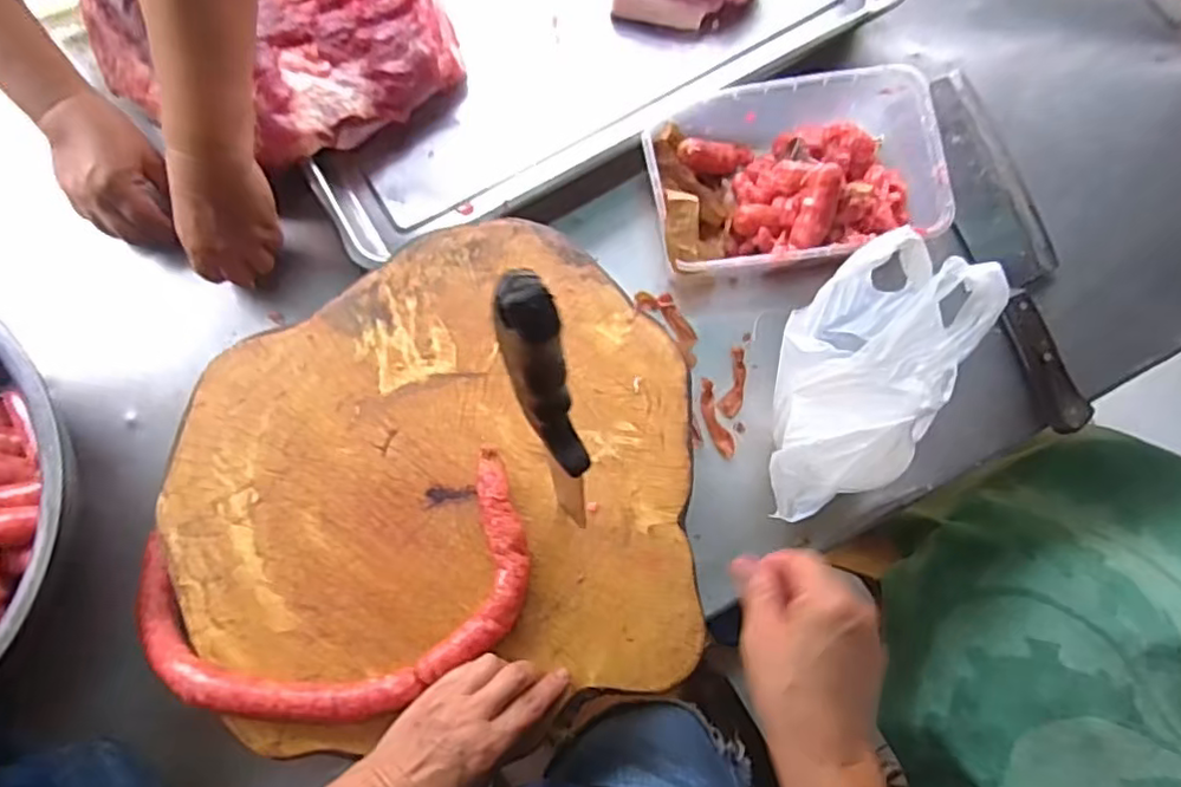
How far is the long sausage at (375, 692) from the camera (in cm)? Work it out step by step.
Edge pixels: (145, 655), (531, 564)
Real size parallel to the image plane ≈ 29.7 cm
Size in pixels = √((531 − 145)² + (655 − 564)²) = 397 px
Focal length ≈ 720 px
Distance = focal length × real size / size in pixels = 720 × 29.7 / 397 = 53.9 cm
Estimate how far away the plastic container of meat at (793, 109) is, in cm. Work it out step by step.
Edge pixels: (653, 201), (942, 140)
Real size parallel to the image plane ≈ 26.6 cm
Size in pixels = √((942 − 653)² + (201 − 140)²) = 295 px
Distance = focal length × real size / size in pixels = 720 × 26.6 / 295 = 64.9 cm
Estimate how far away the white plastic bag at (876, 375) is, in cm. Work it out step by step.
Edge pixels: (948, 257), (786, 522)
Real size parallel to the image plane ≈ 22.6 cm
Size in pixels = √((948 − 786)² + (522 − 257)²) = 311 px
Distance = focal length × real size / size in pixels = 720 × 22.6 / 311 = 52.3 cm
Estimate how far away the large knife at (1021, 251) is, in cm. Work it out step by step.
Edge pixels: (935, 76), (1088, 425)
Real size parallel to the image plane ≈ 36.4 cm
Size in pixels = √((1088 − 935)² + (425 − 76)²) = 381 px
Distance = focal length × real size / size in pixels = 720 × 36.4 / 381 = 68.8 cm
